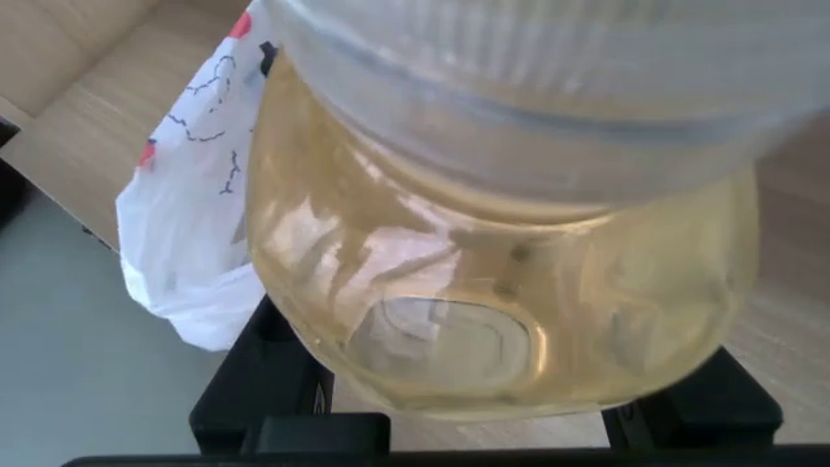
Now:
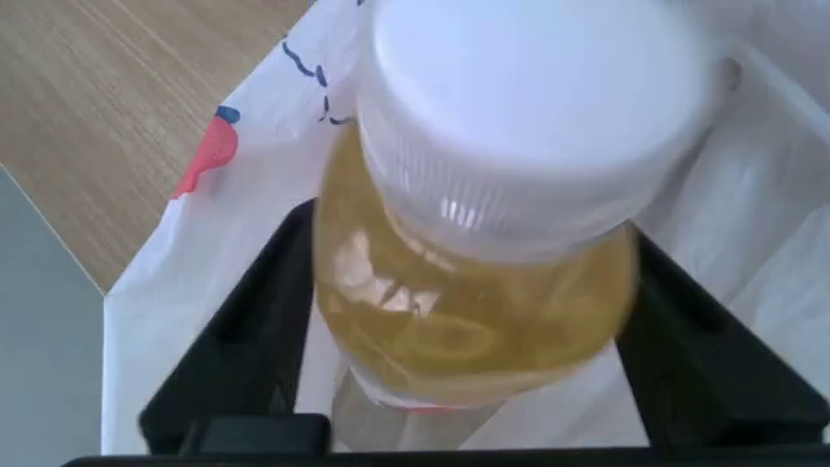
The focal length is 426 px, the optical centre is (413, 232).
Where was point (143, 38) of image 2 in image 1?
[124, 131]
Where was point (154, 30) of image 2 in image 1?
[130, 125]
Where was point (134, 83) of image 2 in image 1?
[122, 156]
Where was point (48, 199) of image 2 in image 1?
[84, 223]
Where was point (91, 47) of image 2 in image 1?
[96, 141]
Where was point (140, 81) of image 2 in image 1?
[125, 154]
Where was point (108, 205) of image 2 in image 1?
[115, 220]
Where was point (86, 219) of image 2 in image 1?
[105, 229]
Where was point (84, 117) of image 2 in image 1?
[97, 179]
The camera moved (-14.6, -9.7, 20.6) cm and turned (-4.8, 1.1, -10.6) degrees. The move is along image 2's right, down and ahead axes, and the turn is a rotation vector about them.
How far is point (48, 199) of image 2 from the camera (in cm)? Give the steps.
Match in image 1: (84, 223)
Lens distortion: small
Corrected for the turn = (84, 223) rotated by (4.8, -1.1, 10.6) degrees = (78, 124)
Shift in y = 124 - 199 = -75 px
Pixels from centre = 124 - 232 = -108 px
Depth = (focal length * move down - pixels from centre * move ahead) / shift = (426 * (-9.7) - (-108) * 20.6) / (-75) = (-4132.2 - (-2224.8)) / (-75) = -1907.4 / (-75) = 25.4 cm
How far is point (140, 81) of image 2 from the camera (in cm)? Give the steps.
Match in image 1: (125, 154)
Lens distortion: small
Corrected for the turn = (125, 154) rotated by (4.8, -1.1, 10.6) degrees = (129, 60)
Shift in y = 60 - 81 = -21 px
Pixels from centre = 60 - 232 = -172 px
Depth = (focal length * move down - pixels from centre * move ahead) / shift = (426 * (-9.7) - (-172) * 20.6) / (-21) = (-4132.2 - (-3543.2)) / (-21) = -589 / (-21) = 28.0 cm
